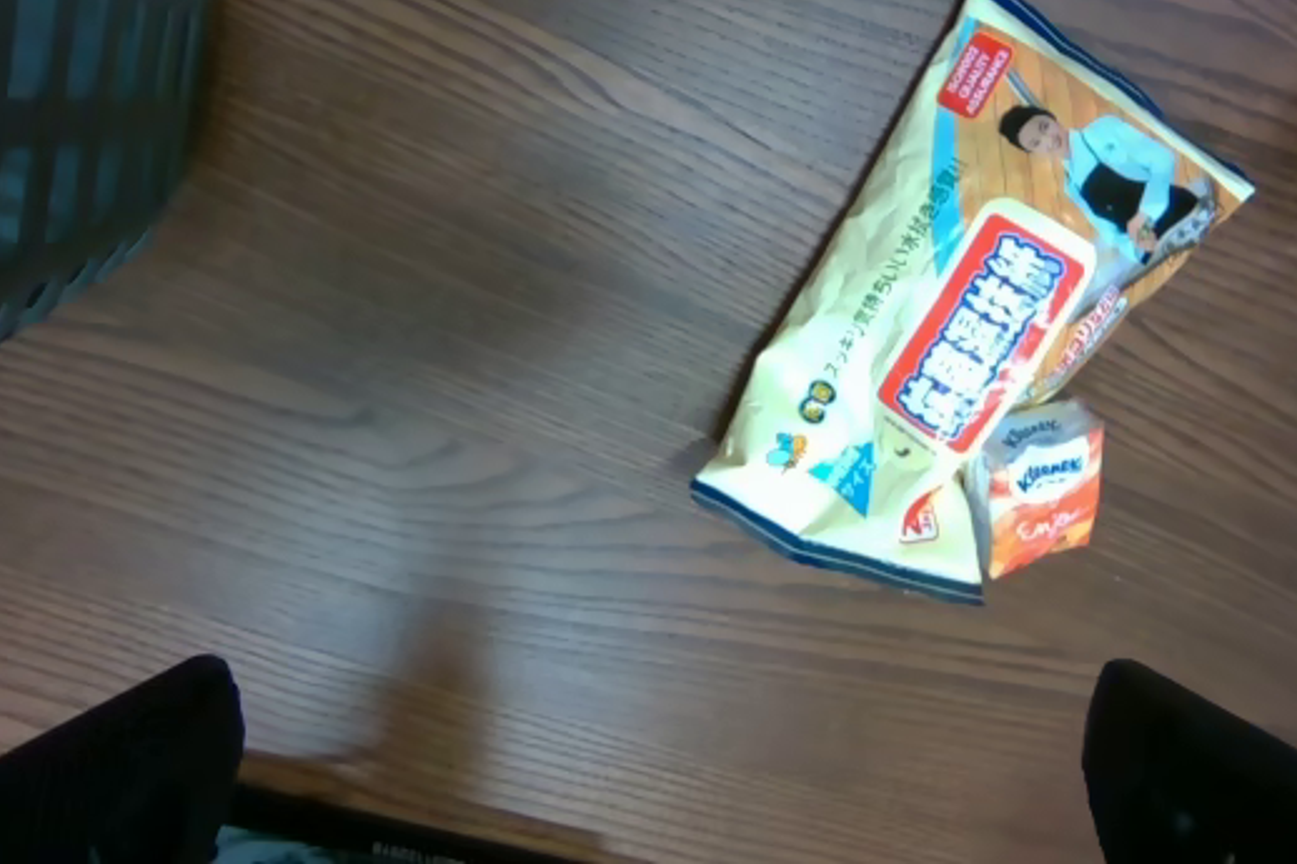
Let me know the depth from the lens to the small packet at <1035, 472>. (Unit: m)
0.344
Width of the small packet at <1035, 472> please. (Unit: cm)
5.3
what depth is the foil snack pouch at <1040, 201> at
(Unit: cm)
32.1
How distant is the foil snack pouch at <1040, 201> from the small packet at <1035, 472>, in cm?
11.2
